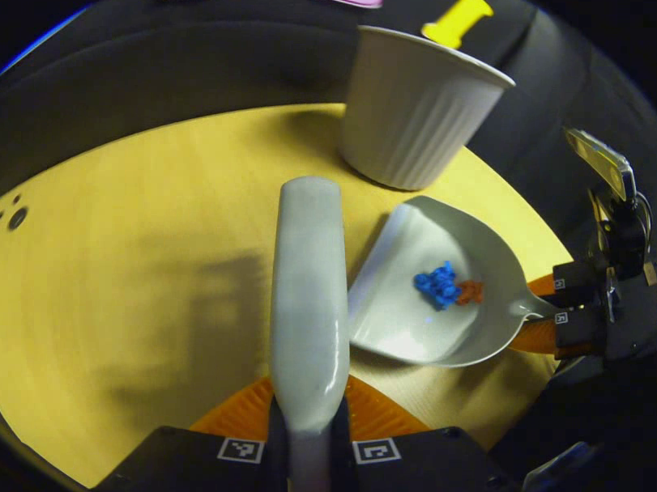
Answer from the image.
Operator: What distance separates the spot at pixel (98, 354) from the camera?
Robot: 143 millimeters
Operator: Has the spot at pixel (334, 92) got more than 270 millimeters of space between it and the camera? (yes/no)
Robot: yes
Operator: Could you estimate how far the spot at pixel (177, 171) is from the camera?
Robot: 271 millimeters
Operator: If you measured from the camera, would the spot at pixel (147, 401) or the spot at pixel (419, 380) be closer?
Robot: the spot at pixel (147, 401)
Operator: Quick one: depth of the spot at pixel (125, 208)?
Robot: 225 millimeters
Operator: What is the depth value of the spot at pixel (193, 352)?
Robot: 170 millimeters
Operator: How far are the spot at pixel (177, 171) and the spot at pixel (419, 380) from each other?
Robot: 375 millimeters
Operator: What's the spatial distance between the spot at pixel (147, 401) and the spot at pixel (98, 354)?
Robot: 69 millimeters
